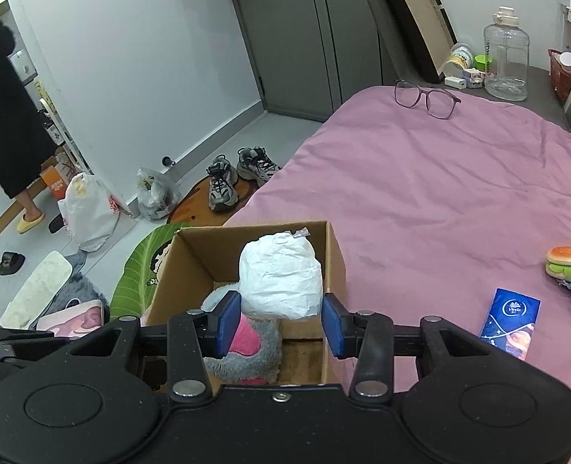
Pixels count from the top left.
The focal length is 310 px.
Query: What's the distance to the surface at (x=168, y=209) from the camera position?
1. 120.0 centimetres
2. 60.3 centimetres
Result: 1.
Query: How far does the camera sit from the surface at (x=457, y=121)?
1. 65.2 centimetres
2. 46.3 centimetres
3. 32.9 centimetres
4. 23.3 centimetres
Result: 2.
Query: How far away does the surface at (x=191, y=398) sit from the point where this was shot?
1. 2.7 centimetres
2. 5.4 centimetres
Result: 2.
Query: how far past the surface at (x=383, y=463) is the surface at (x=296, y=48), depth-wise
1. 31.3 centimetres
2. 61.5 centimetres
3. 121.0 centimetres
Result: 3.
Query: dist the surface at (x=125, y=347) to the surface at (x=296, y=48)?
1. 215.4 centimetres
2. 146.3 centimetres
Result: 2.
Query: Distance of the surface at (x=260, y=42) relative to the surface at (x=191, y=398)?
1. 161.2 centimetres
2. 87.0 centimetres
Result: 1.
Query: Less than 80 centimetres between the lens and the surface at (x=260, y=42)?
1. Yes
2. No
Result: 2.
